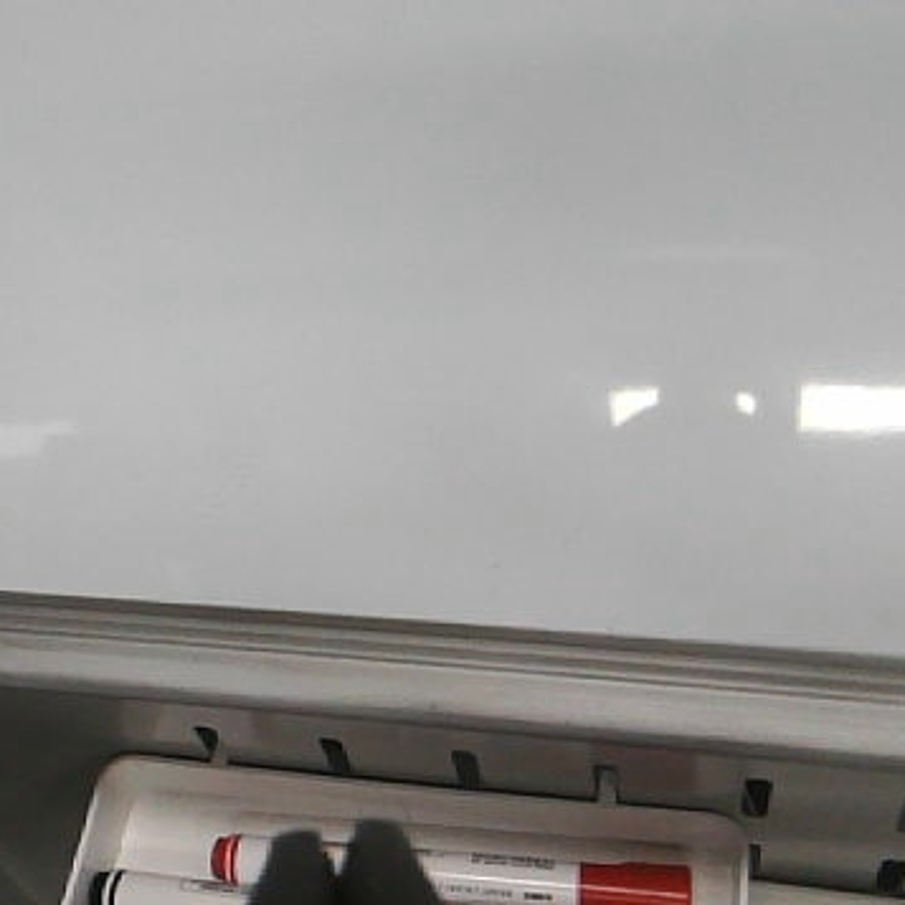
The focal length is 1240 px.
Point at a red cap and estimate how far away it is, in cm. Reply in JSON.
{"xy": [632, 888], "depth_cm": 34.9}
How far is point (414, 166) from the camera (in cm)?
21.6
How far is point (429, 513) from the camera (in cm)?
22.8
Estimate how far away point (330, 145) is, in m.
0.219
